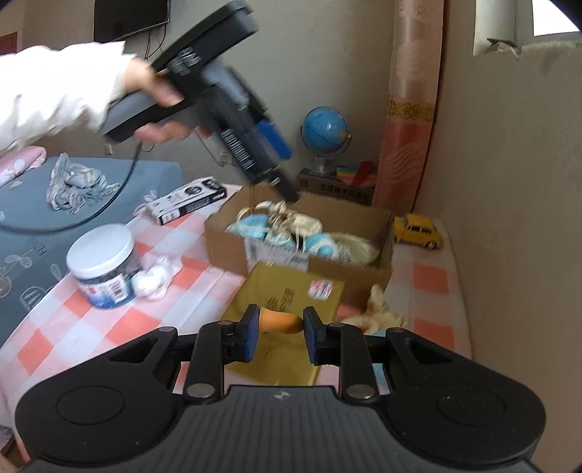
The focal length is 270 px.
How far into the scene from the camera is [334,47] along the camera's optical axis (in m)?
0.935

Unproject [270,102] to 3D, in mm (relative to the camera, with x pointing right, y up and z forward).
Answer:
(-58, 714, 1180)

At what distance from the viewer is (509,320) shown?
0.646 feet

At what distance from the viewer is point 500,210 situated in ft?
0.866

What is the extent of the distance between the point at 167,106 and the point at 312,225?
0.247m

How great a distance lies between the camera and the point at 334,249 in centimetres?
33.4

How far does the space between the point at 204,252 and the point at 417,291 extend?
0.310m

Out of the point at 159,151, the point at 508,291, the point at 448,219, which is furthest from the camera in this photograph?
the point at 159,151

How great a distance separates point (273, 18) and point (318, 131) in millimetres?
636

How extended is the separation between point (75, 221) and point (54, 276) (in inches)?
6.75

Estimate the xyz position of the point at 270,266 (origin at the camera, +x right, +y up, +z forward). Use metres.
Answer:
(-0.013, -0.017, 0.280)

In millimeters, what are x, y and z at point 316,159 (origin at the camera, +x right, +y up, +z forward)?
(152, 404, 1162)

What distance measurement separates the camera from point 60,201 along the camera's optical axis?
64.3 centimetres

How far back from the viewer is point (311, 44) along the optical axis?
955 millimetres

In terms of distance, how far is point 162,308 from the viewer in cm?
30.3

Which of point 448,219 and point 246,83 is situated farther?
point 246,83

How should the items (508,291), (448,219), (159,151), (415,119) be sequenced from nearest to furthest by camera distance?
1. (508,291)
2. (448,219)
3. (415,119)
4. (159,151)

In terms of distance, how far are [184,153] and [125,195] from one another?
0.859m

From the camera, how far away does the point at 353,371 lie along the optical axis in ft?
0.218

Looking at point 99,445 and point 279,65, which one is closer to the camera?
point 99,445

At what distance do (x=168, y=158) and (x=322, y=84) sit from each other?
1049 millimetres

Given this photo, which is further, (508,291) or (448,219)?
(448,219)

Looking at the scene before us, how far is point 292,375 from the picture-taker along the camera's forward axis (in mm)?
185
